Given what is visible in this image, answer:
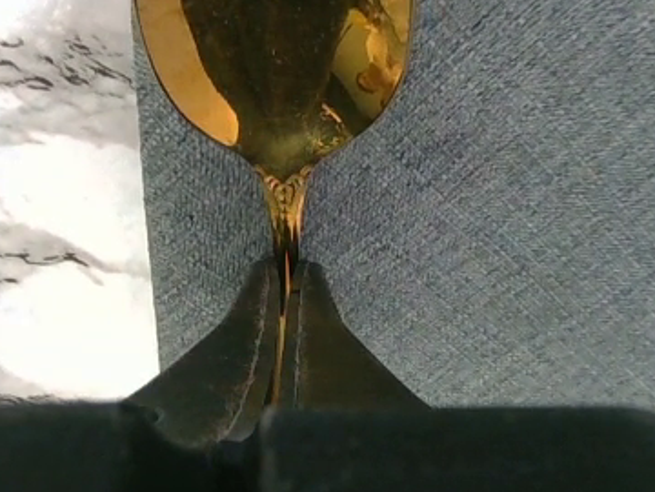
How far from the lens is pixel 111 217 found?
154mm

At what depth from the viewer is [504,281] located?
169 millimetres

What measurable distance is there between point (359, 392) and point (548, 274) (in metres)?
0.098

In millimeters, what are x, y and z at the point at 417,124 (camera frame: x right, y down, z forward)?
(18, -24, 143)

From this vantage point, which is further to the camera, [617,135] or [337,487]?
[617,135]

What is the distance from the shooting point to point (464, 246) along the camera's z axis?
162mm

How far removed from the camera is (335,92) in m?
0.108

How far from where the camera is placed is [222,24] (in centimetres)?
9.9

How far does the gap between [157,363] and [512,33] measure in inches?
4.45

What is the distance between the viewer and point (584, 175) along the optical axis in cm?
15.4

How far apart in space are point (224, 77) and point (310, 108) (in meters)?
0.014

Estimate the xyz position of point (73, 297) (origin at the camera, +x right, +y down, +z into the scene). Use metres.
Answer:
(-0.059, 0.012, 0.166)

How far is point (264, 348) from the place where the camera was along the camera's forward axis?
9.8 cm

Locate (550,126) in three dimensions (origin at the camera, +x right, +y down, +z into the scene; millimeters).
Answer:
(46, -25, 146)

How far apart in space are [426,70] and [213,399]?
8.2cm

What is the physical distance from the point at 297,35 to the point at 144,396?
0.174 ft

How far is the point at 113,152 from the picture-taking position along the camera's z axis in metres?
0.145

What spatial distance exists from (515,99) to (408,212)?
33 millimetres

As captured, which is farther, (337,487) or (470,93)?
(470,93)

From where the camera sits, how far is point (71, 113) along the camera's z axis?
0.458 ft

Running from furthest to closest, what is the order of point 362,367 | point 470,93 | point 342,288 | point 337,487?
point 342,288 > point 470,93 > point 362,367 > point 337,487

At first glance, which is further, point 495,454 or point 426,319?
point 426,319

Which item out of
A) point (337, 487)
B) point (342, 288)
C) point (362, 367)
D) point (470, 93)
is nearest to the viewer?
point (337, 487)
